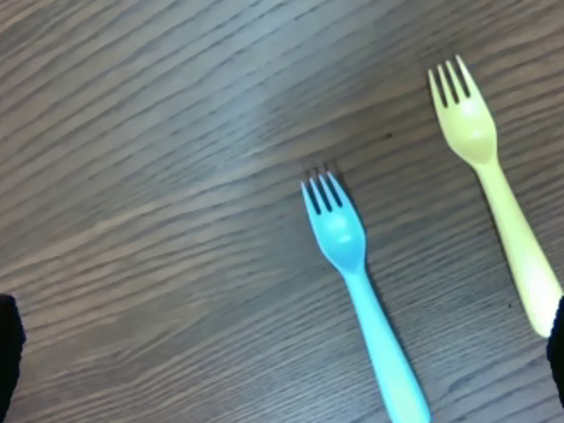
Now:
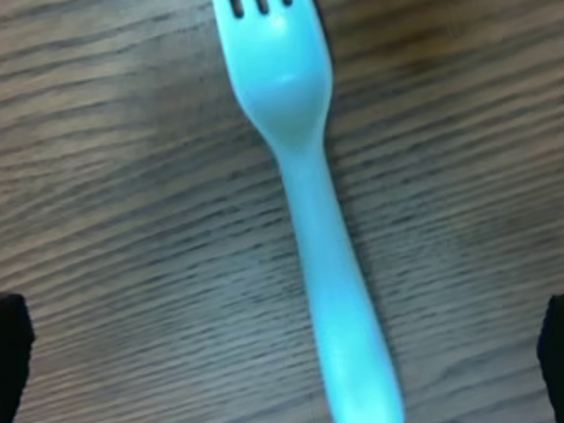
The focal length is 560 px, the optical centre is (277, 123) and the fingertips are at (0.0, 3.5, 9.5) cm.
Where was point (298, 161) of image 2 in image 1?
[354, 277]
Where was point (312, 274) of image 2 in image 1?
[368, 336]
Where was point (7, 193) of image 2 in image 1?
[210, 308]
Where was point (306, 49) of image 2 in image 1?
[351, 224]
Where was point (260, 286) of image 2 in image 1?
[342, 346]
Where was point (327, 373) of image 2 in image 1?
[384, 395]
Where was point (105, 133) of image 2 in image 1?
[257, 273]
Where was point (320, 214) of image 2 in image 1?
[369, 303]
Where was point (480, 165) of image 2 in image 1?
[445, 270]
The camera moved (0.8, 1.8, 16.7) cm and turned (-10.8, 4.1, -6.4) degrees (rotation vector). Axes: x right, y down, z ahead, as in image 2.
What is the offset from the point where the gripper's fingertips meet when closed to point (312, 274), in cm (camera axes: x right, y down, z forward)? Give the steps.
Same point in image 1: (368, 336)
Lens distortion: small
Corrected for the turn = (368, 336) rotated by (10.8, -4.1, 6.4) degrees = (306, 227)
Disparity in y = 227 - 274 = -47 px
Pixels from centre = 227 - 123 = 104 px
Depth = (focal length × move down - pixels from centre × move ahead) / disparity = (560 × 1.8 - 104 × 16.7) / (-47) = (1008 - 1736.8) / (-47) = -728.8 / (-47) = 15.5 cm
Right of the camera = (x - centre x) × depth / focal length = (312 - 277) × 15.5 / 560 = 1.0 cm
Down from the camera = (y - centre y) × depth / focal length = (274 - 123) × 15.5 / 560 = 4.2 cm
Offset = (right, down, depth) - fingertips = (1.0, 4.2, 15.5) - (0.0, 3.5, 9.5) = (1.0, 0.7, 6.0) cm
Would the fingertips close on that exact spot? no
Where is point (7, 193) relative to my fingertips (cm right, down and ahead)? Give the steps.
Same point in image 1: (210, 308)
Lens distortion: small
Corrected for the turn = (210, 308) rotated by (10.8, -4.1, 6.4) degrees = (159, 188)
Disparity in x = 159 - 7 = 152 px
Pixels from centre = 159 - 277 = -118 px
Depth = (focal length × move right - pixels from centre × move ahead) / disparity = (560 × 0.8 - (-118) × 16.7) / 152 = (448 - (-1970.6)) / 152 = 2418.6 / 152 = 15.9 cm
Right of the camera = (x - centre x) × depth / focal length = (7 - 277) × 15.9 / 560 = -7.7 cm
Down from the camera = (y - centre y) × depth / focal length = (193 - 123) × 15.9 / 560 = 2.0 cm
Offset = (right, down, depth) - fingertips = (-7.7, 2.0, 15.9) - (0.0, 3.5, 9.5) = (-7.7, -1.5, 6.4) cm
Would the fingertips close on that exact spot? no
